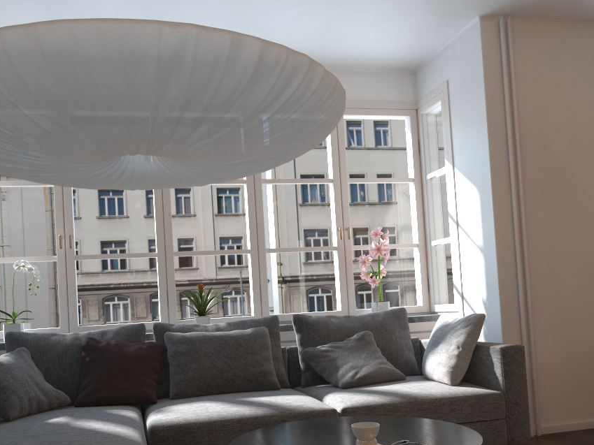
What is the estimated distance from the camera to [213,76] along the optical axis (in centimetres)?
165

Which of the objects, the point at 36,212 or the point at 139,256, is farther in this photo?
the point at 36,212

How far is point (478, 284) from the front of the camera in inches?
170

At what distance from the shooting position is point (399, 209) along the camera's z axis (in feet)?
178

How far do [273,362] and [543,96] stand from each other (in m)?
2.57

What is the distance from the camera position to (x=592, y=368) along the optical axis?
13.7 ft

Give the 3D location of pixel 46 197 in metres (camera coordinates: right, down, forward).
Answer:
(-23.54, -2.37, 57.88)

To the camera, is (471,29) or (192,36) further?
(471,29)

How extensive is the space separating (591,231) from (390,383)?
6.08 ft

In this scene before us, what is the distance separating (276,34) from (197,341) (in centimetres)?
215

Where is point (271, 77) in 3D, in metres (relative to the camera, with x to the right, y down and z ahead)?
(-0.07, -0.39, 1.74)

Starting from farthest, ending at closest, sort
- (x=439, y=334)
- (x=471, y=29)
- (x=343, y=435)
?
(x=471, y=29)
(x=439, y=334)
(x=343, y=435)

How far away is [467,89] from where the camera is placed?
14.6 feet

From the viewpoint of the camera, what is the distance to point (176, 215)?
194 feet

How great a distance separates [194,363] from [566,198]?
8.96 feet

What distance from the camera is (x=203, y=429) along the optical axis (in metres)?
2.88

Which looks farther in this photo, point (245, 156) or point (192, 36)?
point (245, 156)

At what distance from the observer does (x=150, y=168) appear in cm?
231

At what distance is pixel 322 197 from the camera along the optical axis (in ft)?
183

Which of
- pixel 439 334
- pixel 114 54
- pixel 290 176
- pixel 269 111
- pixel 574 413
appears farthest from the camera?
pixel 290 176

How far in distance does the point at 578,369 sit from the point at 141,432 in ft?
9.74

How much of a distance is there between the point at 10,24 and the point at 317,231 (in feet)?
169

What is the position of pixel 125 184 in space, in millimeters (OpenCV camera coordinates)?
(-668, -146, 2417)
